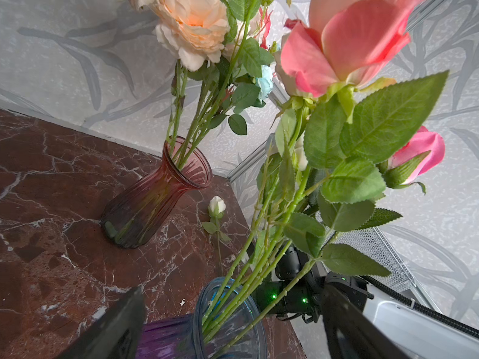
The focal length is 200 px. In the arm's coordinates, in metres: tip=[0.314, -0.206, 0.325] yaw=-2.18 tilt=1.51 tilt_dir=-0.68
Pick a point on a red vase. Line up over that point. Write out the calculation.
Red vase: pixel (135, 214)
Spot straight below the gripper: below the image
Offset right in the image ≈ -0.016 m
Offset up in the image ≈ 0.223 m
Image right, in the arm's axes = (cos(yaw), sin(yaw)) = (cos(-2.18), sin(-2.18)) = (-0.572, -0.820)
Image up, in the arm's axes = (-sin(yaw), cos(yaw)) = (0.820, -0.572)
Move = offset right × image right + offset up × image up = -0.016 × (-0.572, -0.820) + 0.223 × (0.820, -0.572) = (0.192, -0.114) m
Target = tip + move = (0.314, -0.206) + (0.192, -0.114) = (0.506, -0.320) m
Length of the move = √(0.192² + (-0.114)²) = 0.223 m
Lined up before moving (within 0.02 m)? 0.223 ≥ 0.02, so no
